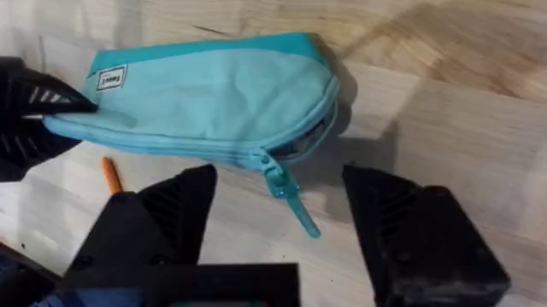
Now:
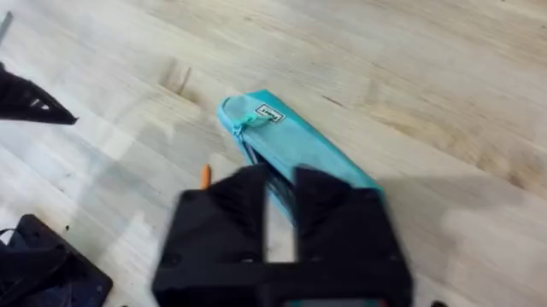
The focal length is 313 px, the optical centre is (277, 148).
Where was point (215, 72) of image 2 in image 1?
[67, 33]
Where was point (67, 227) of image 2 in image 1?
[23, 245]
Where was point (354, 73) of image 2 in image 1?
out of view
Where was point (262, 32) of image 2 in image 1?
out of view
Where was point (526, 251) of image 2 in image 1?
[526, 190]
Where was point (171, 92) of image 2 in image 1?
hidden
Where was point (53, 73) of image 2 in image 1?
out of view
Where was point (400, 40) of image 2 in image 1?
out of view
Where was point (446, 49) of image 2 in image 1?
out of view
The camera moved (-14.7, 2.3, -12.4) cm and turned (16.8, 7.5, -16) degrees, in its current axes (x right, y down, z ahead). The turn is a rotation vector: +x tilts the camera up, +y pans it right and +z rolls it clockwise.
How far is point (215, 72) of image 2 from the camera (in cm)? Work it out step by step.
Match in image 1: (67, 33)
Lens distortion: small
Corrected for the turn = (67, 33) rotated by (-16.8, -7.5, 16) degrees = (54, 65)
Parallax in x = 54 - 215 = -161 px
Pixels from centre = 54 - 277 = -223 px
Depth = (focal length × move right - pixels from centre × move ahead) / parallax = (313 × (-14.7) - (-223) × (-12.4)) / (-161) = (-4601.1 - 2765.2) / (-161) = -7366.3 / (-161) = 45.8 cm
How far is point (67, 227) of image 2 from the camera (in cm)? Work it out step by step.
Match in image 1: (23, 245)
Lens distortion: small
Corrected for the turn = (23, 245) rotated by (-16.8, -7.5, 16) degrees = (-129, 274)
Parallax in x = -129 - 67 = -196 px
Pixels from centre = -129 - 277 = -406 px
Depth = (focal length × move right - pixels from centre × move ahead) / parallax = (313 × (-14.7) - (-406) × (-12.4)) / (-196) = (-4601.1 - 5034.4) / (-196) = -9635.5 / (-196) = 49.2 cm
